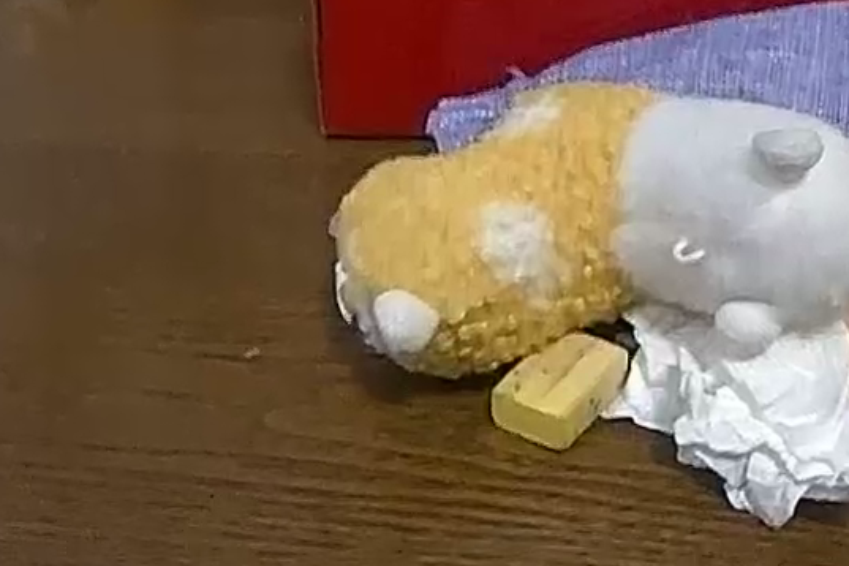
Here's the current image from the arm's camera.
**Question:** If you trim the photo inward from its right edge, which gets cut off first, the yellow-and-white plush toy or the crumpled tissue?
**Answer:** the crumpled tissue

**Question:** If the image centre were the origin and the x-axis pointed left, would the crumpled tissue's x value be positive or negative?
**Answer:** negative

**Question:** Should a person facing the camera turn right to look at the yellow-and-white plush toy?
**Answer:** no

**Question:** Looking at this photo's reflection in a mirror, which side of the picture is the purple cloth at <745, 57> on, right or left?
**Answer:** left

